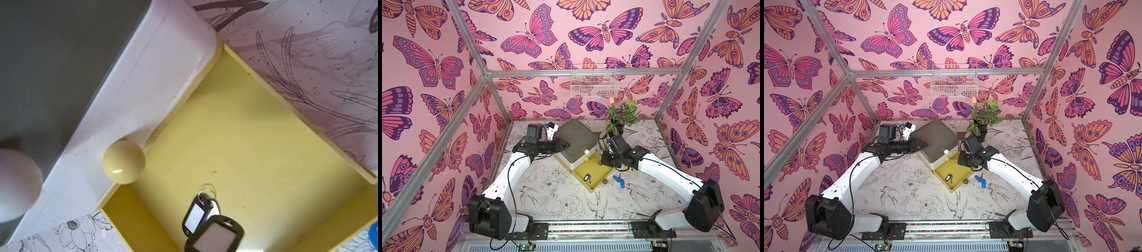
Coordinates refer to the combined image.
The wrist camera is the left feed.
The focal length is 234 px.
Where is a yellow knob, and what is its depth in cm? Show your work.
Pixel: (123, 160)
Edge pixels: (109, 146), (139, 177)
Apparent span = √((139 - 109)² + (177 - 146)²) = 43 px
Physical span ≈ 2.8 cm
Distance = focal length · physical span / apparent span = 234 · 2.8 / 43 = 15.2 cm
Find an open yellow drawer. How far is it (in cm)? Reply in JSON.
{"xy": [255, 129], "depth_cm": 22.8}
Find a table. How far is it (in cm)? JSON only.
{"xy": [344, 33], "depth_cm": 19.5}
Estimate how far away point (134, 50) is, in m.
0.111
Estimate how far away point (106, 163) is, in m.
0.156
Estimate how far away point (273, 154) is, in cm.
22.3
